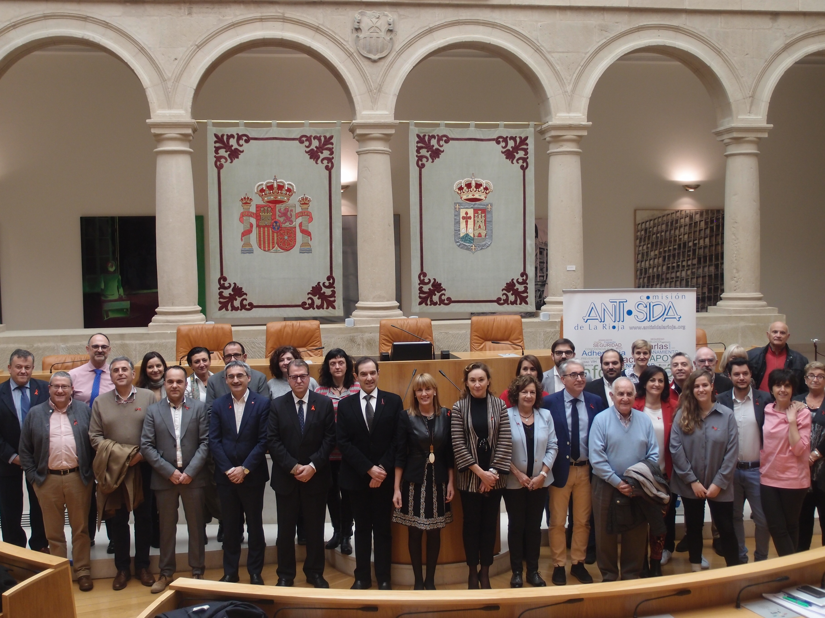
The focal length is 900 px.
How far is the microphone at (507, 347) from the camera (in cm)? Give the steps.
Opposite edges: (490, 343), (524, 349)
Physical size parallel to the image plane ≈ 32.7 cm
Apparent size = √((524 − 490)² + (349 − 343)²) = 35 px
Depth = focal length × physical size / apparent size = 900 × 32.7 / 35 = 840.9 cm
